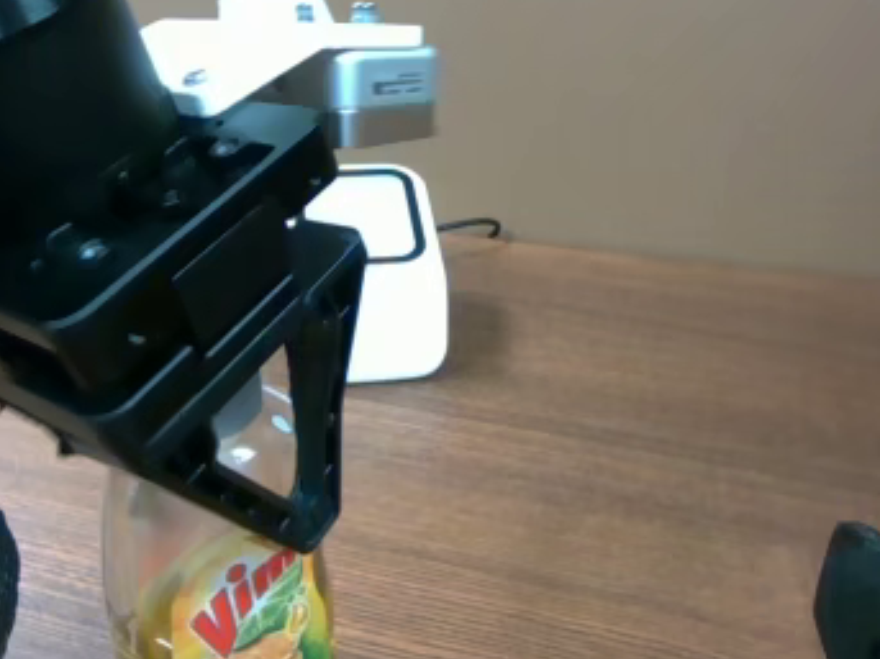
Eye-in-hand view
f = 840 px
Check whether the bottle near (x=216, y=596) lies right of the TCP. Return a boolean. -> False
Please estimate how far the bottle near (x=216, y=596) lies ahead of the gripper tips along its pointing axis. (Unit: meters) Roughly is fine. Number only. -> 0.08
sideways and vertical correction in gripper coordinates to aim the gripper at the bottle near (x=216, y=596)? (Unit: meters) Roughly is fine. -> 0.05 left and 0.09 down
